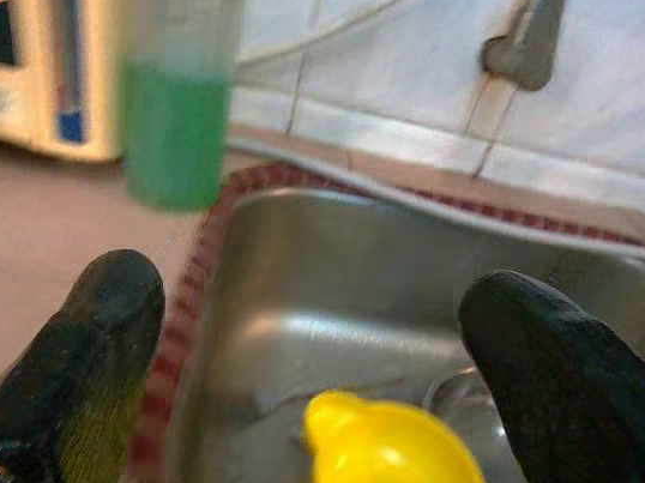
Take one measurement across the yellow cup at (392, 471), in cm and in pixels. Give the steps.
Actual span: about 10.3 cm
Edges: (313, 471), (480, 471)
Span in the image = 480 - 313 = 167 px
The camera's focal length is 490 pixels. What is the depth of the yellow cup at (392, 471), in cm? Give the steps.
Depth = focal length * actual span / span in the image = 490 * 10.3 / 167 = 30.2 cm
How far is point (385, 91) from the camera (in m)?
0.431
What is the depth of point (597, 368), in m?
0.066
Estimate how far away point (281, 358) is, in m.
0.417
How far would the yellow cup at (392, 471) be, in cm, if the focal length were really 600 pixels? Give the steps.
Depth = focal length * actual span / span in the image = 600 * 10.3 / 167 = 37.0 cm
